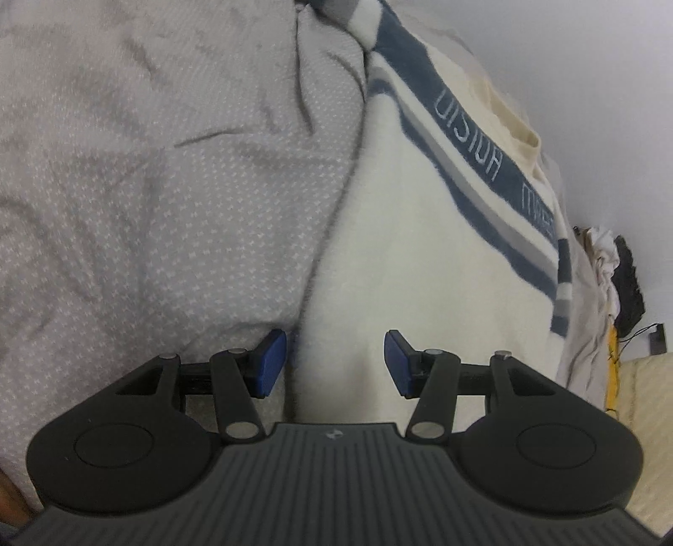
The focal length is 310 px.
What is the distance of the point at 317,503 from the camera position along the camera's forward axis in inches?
1.65

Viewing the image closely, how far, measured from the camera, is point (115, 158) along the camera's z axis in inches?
5.44

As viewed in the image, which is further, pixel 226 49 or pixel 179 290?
pixel 226 49

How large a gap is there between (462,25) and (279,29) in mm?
1128

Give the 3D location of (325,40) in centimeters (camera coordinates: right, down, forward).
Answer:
(-1.3, -23.7, 26.1)

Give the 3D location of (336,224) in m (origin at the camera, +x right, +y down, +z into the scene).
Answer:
(-0.001, -0.029, 0.195)

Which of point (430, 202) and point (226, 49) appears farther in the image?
point (430, 202)

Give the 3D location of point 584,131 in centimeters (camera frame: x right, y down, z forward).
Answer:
(96.4, -54.4, 84.9)

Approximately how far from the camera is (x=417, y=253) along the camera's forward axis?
0.799 ft

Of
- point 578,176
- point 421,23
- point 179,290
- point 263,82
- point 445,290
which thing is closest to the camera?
point 179,290

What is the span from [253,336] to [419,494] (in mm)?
125

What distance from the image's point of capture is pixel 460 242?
0.974ft

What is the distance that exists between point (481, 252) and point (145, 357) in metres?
0.327

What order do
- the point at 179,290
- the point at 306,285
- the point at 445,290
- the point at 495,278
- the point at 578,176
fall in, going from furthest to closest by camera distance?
the point at 578,176 > the point at 495,278 > the point at 445,290 > the point at 306,285 > the point at 179,290

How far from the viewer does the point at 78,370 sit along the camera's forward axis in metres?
0.105

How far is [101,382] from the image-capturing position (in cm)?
11.0

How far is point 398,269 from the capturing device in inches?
8.78

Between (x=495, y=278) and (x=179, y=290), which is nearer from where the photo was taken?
(x=179, y=290)

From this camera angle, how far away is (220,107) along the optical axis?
18.8 cm

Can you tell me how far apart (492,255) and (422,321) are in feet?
0.572

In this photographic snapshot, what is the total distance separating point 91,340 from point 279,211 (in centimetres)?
12.9

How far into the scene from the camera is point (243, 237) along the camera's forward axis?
166mm

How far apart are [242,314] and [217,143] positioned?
10.9 cm
